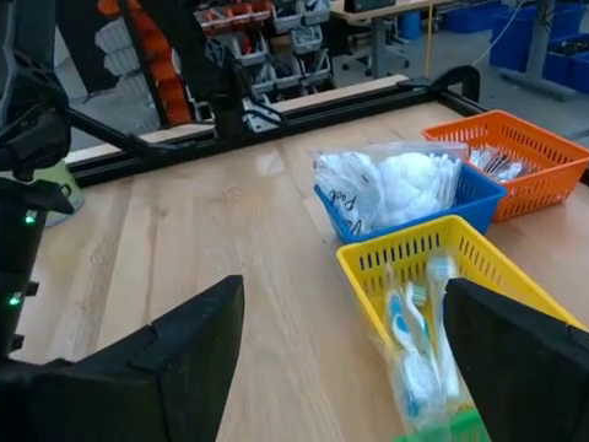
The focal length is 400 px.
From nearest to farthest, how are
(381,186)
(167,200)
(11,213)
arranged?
(11,213) < (381,186) < (167,200)

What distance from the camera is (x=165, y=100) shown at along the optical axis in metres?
2.537

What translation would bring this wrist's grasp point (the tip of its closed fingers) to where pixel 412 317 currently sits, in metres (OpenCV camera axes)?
(0.070, 0.049, 0.168)

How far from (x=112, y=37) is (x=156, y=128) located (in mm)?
607

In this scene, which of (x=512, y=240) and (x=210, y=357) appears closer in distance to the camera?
(x=210, y=357)

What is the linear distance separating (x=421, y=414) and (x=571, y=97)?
3120 millimetres

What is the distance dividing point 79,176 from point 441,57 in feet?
11.557

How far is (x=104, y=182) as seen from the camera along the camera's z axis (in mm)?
647

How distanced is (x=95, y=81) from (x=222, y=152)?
151.00 inches

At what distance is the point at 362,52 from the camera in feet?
12.236

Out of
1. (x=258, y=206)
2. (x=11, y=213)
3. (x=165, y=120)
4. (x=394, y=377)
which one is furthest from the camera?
(x=165, y=120)

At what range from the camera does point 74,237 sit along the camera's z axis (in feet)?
1.719

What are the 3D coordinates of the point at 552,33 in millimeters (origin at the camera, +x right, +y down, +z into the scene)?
(1911, -1385, 2883)

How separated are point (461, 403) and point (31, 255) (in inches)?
11.57

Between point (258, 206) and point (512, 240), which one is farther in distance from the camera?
point (258, 206)

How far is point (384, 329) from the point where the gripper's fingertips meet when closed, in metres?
0.169

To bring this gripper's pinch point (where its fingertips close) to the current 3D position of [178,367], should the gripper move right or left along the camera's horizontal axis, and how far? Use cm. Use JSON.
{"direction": "left", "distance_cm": 3.2}

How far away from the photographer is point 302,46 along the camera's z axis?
83.44 inches

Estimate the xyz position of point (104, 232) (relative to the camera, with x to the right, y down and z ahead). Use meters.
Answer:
(-0.248, 0.015, 0.523)

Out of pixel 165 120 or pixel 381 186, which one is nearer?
pixel 381 186

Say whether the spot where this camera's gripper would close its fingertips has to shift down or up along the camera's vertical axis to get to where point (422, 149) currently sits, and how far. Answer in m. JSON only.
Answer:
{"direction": "up", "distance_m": 0.088}

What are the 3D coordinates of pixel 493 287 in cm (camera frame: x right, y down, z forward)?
(15.4, 5.2, 30.2)

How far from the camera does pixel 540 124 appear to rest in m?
2.359

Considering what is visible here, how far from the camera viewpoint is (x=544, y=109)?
251.5 centimetres

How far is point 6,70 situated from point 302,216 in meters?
0.307

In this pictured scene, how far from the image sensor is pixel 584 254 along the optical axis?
352mm

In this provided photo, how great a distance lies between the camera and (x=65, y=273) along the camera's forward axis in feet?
1.517
